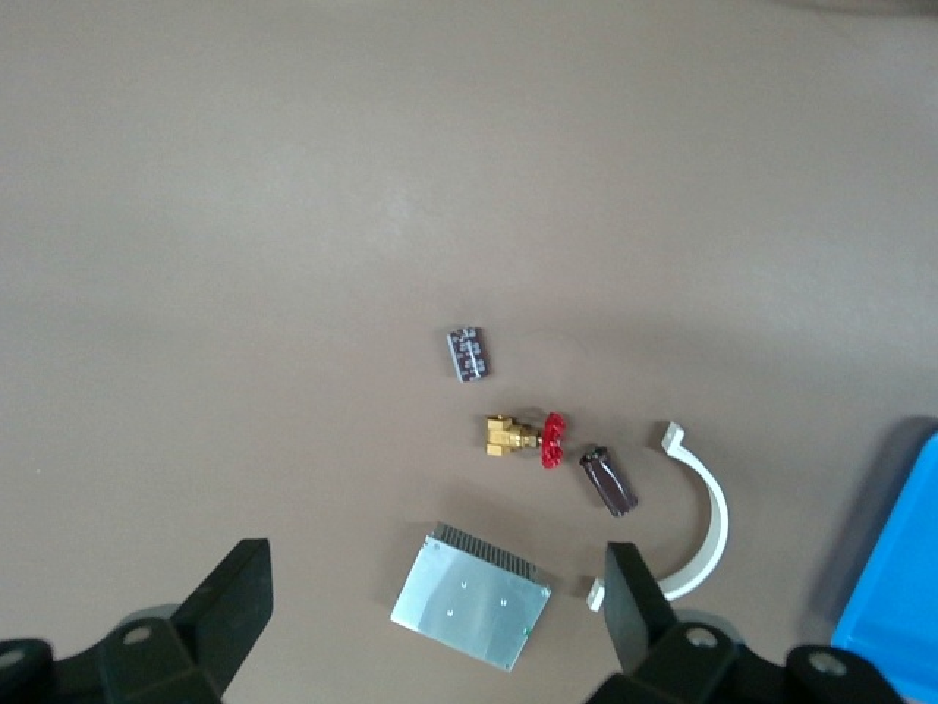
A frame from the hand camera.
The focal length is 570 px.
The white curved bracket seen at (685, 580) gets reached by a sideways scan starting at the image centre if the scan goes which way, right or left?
right

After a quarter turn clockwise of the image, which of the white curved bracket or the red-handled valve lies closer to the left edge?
the white curved bracket

